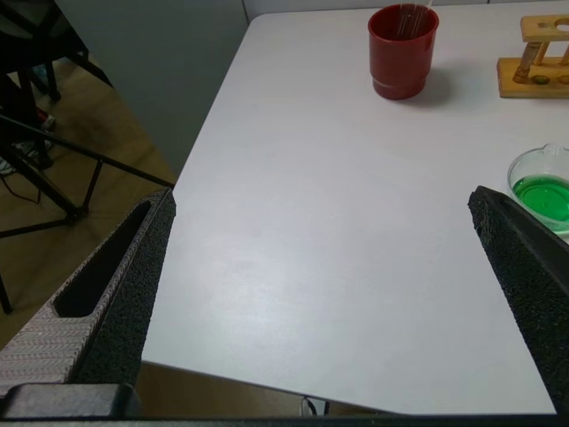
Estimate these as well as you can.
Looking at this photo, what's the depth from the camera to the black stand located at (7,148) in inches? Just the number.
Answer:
49.0
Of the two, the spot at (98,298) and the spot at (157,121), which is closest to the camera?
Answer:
spot at (98,298)
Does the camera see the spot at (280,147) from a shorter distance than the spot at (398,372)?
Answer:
no
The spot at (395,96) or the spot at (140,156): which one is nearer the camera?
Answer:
spot at (395,96)
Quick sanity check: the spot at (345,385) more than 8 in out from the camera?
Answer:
yes
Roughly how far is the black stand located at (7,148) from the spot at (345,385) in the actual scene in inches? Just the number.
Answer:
53.6
